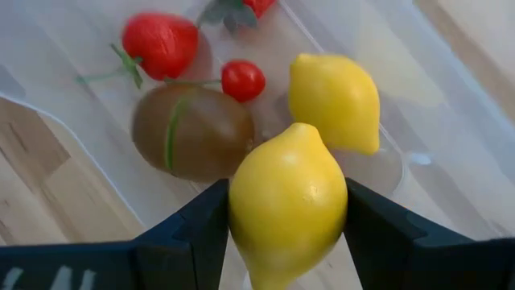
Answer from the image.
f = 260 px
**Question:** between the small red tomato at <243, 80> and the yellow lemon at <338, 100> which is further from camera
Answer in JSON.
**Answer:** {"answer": "small red tomato"}

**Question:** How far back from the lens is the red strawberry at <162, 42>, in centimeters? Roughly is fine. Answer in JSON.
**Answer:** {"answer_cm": 14}

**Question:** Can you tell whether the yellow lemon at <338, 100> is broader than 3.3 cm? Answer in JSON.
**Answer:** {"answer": true}

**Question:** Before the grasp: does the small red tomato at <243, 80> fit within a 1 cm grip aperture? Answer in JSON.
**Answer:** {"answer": false}

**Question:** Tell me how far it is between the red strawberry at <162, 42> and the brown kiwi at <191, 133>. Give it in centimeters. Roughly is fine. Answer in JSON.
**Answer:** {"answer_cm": 5}

